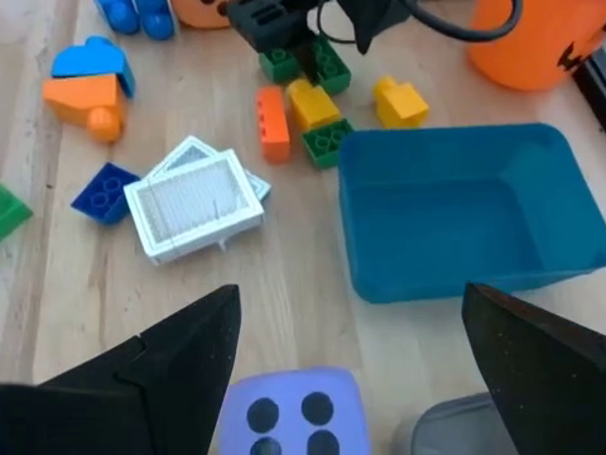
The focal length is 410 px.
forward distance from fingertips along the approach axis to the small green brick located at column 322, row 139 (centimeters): 27.2
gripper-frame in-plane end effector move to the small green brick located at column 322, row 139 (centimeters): left 0.1 and up 0.4
